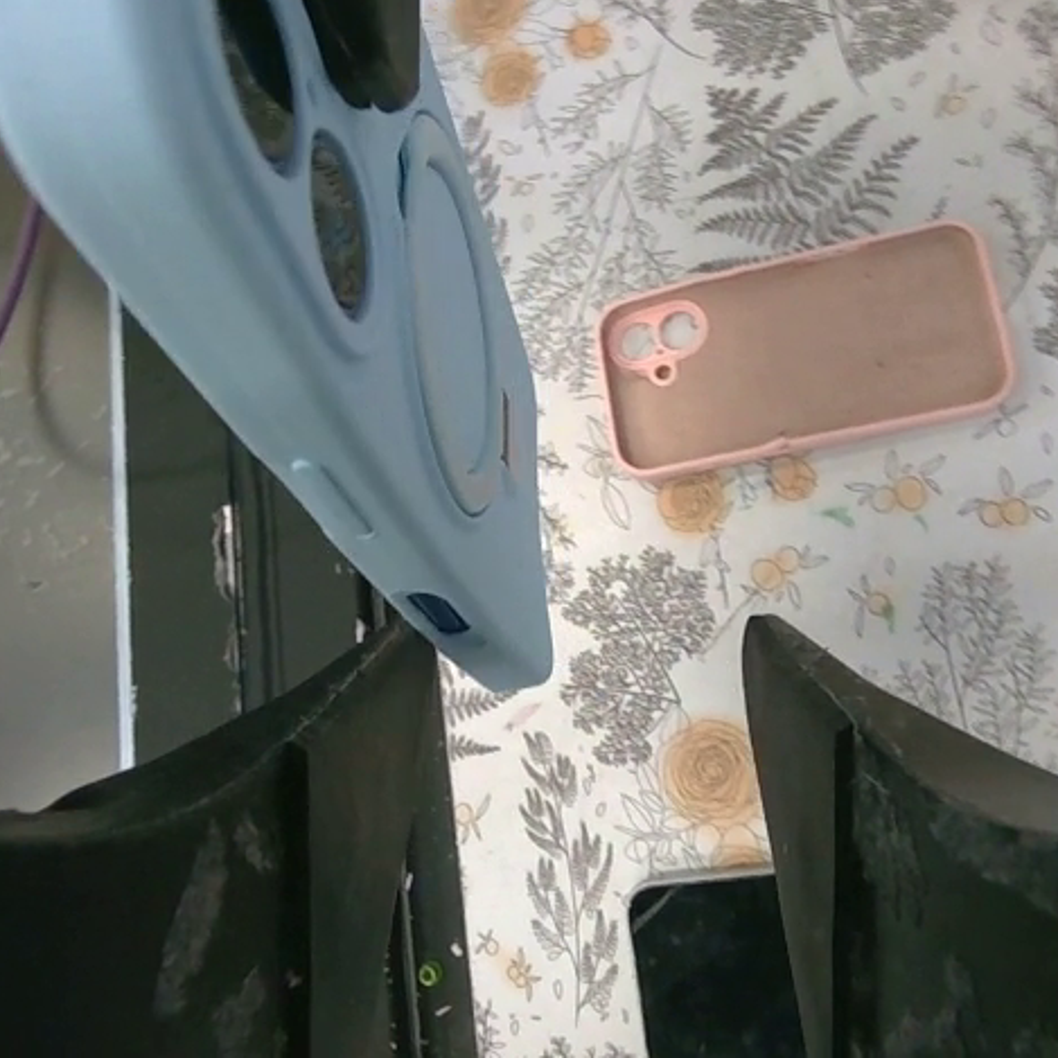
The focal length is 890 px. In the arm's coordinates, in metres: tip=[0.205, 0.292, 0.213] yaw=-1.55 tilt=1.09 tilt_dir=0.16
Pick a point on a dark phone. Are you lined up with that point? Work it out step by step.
Dark phone: pixel (709, 946)
Going straight down, the gripper lands at: (717, 677)
Offset right in the image: about -0.006 m
Offset up in the image: about -0.097 m
Image right, in the arm's axes = (cos(yaw), sin(yaw)) = (cos(-1.55), sin(-1.55)) = (0.021, -1.000)
Image up, in the arm's axes = (-sin(yaw), cos(yaw)) = (1.000, 0.021)
Move = offset right * image right + offset up * image up = -0.006 * (0.021, -1.000) + (-0.097) * (1.000, 0.021) = (-0.097, 0.004) m
New position = tip + move = (0.205, 0.292) + (-0.097, 0.004) = (0.108, 0.296) m
Length of the move = sqrt((-0.097)^2 + 0.004^2) = 0.097 m
Lined up (within 0.02 m)? 0.097 >= 0.02, so no
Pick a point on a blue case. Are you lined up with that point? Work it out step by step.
Blue case: pixel (380, 391)
Going straight down, the gripper lands at: (717, 677)
Offset right in the image: about -0.003 m
Offset up in the image: about 0.020 m
Image right, in the arm's axes = (cos(yaw), sin(yaw)) = (cos(-1.55), sin(-1.55)) = (0.021, -1.000)
Image up, in the arm's axes = (-sin(yaw), cos(yaw)) = (1.000, 0.021)
Move = offset right * image right + offset up * image up = -0.003 * (0.021, -1.000) + 0.020 * (1.000, 0.021) = (0.020, 0.003) m
New position = tip + move = (0.205, 0.292) + (0.020, 0.003) = (0.225, 0.295) m
Length of the move = sqrt(0.020^2 + 0.003^2) = 0.02022 m
Lined up (within 0.02 m)? 0.02022 >= 0.02, so no
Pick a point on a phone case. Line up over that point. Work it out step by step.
Phone case: pixel (849, 341)
Going straight down, the gripper lands at: (717, 677)
Offset right in the image: about 0.056 m
Offset up in the image: about 0.126 m
Image right, in the arm's axes = (cos(yaw), sin(yaw)) = (cos(-1.55), sin(-1.55)) = (0.021, -1.000)
Image up, in the arm's axes = (-sin(yaw), cos(yaw)) = (1.000, 0.021)
Move = offset right * image right + offset up * image up = 0.056 * (0.021, -1.000) + 0.126 * (1.000, 0.021) = (0.127, -0.053) m
New position = tip + move = (0.205, 0.292) + (0.127, -0.053) = (0.332, 0.239) m
Length of the move = sqrt(0.127^2 + (-0.053)^2) = 0.138 m
Already lined up (within 0.02 m)? 0.138 >= 0.02, so no
